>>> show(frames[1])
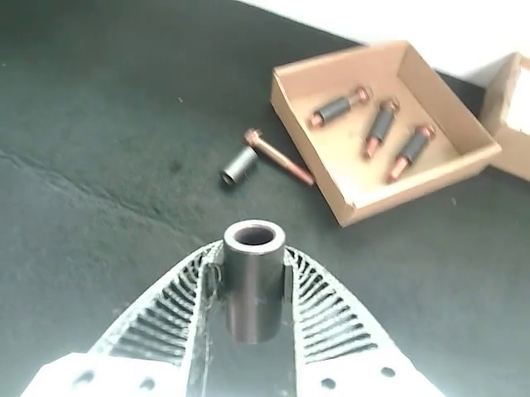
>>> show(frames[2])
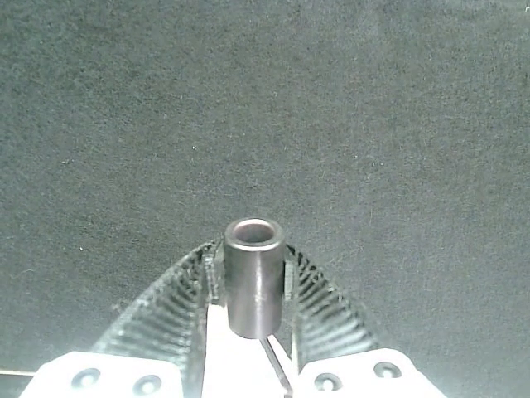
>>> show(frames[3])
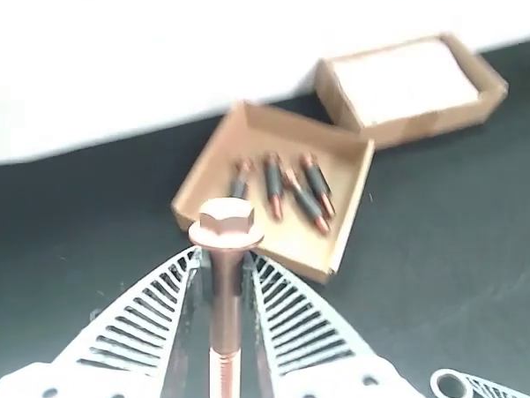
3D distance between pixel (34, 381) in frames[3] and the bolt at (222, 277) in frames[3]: 62 millimeters.
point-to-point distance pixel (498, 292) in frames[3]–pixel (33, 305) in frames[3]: 458 millimeters.
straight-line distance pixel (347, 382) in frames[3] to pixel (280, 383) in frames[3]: 13 millimeters.
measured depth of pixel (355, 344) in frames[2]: 86 millimeters.
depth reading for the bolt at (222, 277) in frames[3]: 127 millimeters.
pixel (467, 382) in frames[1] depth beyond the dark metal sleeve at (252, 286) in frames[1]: 156 millimeters.
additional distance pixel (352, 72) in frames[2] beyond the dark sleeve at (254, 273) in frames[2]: 103 millimeters.
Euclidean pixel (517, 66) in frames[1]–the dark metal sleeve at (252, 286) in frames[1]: 378 millimeters.
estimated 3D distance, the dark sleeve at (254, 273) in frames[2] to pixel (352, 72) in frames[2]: 151 millimeters.
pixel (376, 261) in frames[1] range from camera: 309 millimeters.
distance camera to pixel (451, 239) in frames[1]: 323 millimeters.
